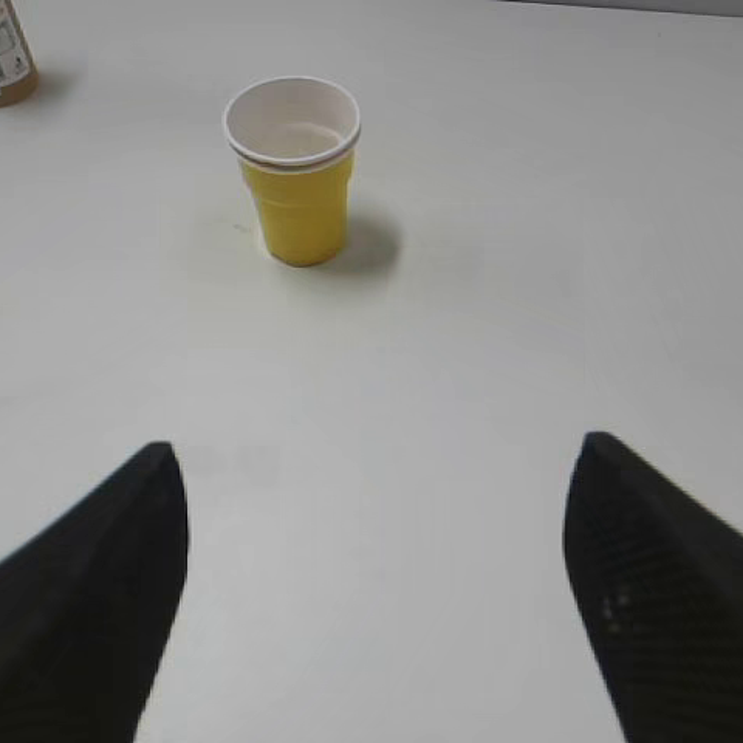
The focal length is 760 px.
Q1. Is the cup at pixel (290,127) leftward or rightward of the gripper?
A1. left

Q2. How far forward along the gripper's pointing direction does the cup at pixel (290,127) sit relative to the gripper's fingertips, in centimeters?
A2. 32.9 cm

